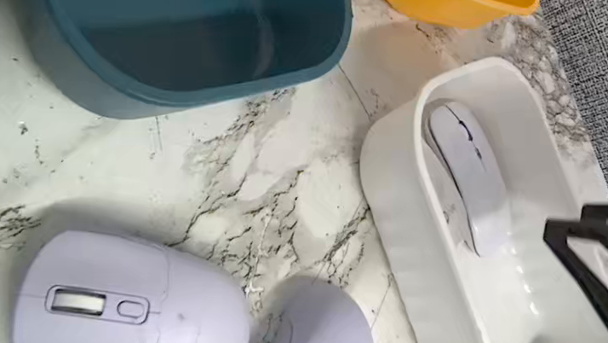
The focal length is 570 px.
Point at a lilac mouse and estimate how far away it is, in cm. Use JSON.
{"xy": [133, 316], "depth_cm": 22.5}
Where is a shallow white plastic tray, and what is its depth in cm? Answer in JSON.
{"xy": [507, 327], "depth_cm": 42.9}
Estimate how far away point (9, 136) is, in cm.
24.3
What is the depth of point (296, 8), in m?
0.328
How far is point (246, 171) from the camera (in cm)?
31.6
